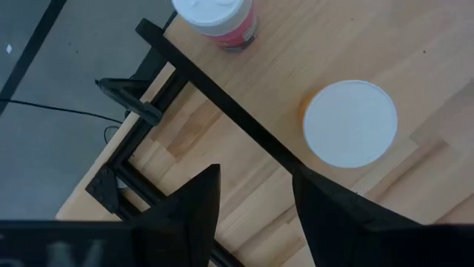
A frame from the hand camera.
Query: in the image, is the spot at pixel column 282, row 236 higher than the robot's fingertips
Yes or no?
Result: No
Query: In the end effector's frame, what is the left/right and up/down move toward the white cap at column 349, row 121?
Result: Right: 4.6 cm, up: 2.1 cm
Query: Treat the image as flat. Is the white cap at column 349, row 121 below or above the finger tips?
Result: Above
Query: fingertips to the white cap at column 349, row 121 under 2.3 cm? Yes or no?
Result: No
